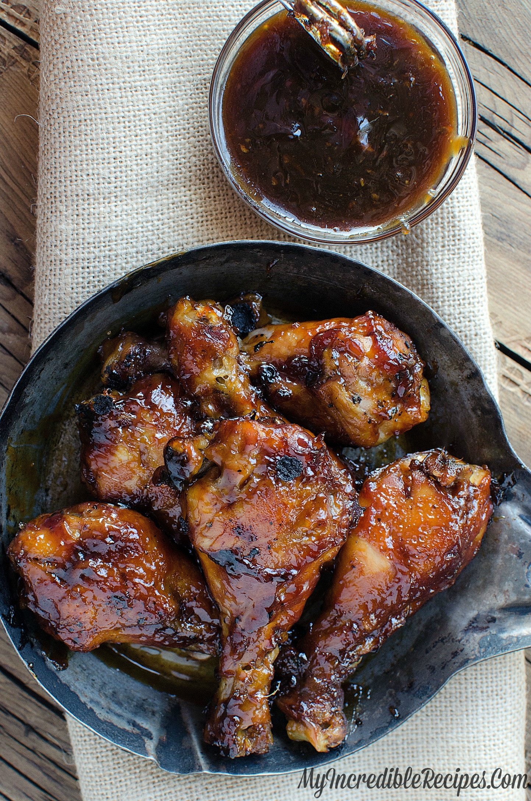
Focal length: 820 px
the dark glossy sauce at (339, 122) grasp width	9.0 centimeters
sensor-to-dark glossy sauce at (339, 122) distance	31.1 centimeters
